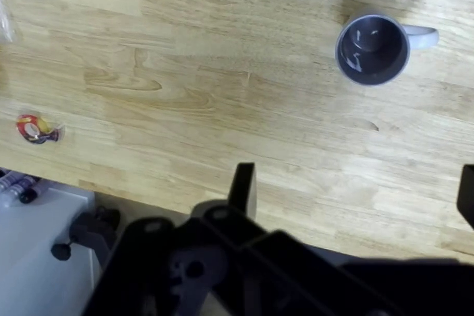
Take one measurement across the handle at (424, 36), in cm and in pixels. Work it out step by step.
Real size ≈ 3.8 cm
Edges: (408, 36), (439, 36)
Apparent size = 439 - 408 = 31 px
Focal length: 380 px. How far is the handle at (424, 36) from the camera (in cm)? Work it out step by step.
Distance from the camera = focal length · real size / apparent size = 380 · 3.8 / 31 = 46.6 cm
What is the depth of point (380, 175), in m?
0.655
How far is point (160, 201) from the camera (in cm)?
76.9
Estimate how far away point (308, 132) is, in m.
0.641
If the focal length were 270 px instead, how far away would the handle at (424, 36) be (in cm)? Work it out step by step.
Distance from the camera = focal length · real size / apparent size = 270 · 3.8 / 31 = 33.1 cm
